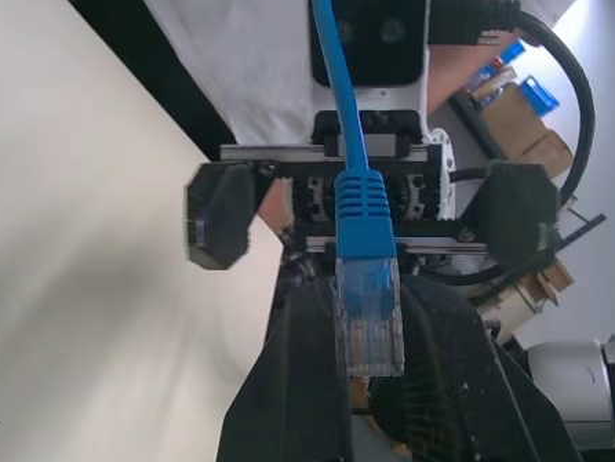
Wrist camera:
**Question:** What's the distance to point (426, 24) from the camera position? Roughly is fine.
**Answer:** 0.19 metres

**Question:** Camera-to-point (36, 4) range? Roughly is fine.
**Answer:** 0.54 metres

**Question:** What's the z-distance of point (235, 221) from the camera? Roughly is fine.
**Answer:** 0.18 metres

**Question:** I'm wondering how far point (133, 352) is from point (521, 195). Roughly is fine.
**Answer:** 0.26 metres

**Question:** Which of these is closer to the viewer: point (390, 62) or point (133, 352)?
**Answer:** point (390, 62)

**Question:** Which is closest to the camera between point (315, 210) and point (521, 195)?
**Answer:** point (521, 195)

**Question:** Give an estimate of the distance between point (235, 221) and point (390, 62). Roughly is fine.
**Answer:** 0.08 metres

